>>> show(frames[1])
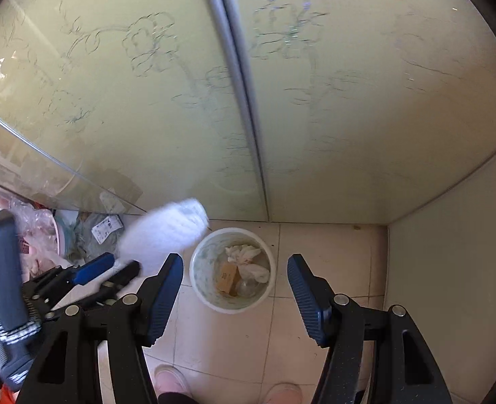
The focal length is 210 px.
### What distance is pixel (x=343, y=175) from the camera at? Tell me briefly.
Approximately 23.3 centimeters.

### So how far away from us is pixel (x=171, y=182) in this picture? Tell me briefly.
30.9 centimeters, roughly.

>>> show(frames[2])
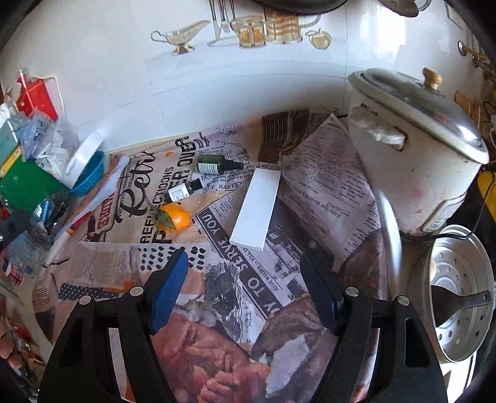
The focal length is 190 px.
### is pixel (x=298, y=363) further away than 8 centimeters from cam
Yes.

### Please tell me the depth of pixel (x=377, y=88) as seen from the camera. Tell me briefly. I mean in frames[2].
Close to 13.9 centimeters.

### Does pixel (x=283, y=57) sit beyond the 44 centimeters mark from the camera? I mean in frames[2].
No.

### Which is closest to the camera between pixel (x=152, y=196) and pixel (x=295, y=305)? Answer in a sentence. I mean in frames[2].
Pixel (x=295, y=305) is in front.

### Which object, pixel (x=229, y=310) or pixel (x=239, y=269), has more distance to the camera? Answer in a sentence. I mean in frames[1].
I'd go with pixel (x=239, y=269).

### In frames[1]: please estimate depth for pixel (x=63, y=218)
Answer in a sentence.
It's 64.3 centimeters away.

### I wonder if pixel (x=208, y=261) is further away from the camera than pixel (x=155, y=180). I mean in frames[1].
Yes.

